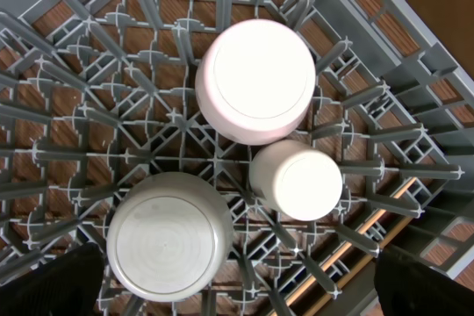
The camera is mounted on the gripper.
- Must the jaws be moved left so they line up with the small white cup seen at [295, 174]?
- No.
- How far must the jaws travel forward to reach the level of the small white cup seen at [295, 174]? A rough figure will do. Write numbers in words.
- Twelve centimetres.
